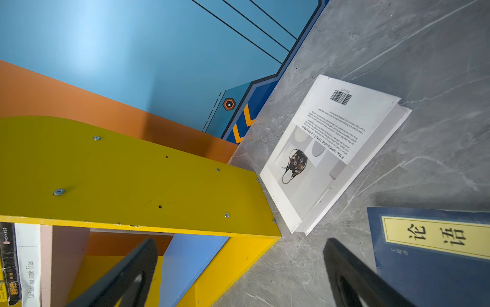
Report the horizontal and vertical correction that brings the gripper in line with the white book at (347, 117). Round it.
Answer:
Right by 19 centimeters / up by 0 centimeters.
In this wrist-cam shot, is the yellow title label at (422, 236) on the left or the right side of the fingers?
Answer:
Right.
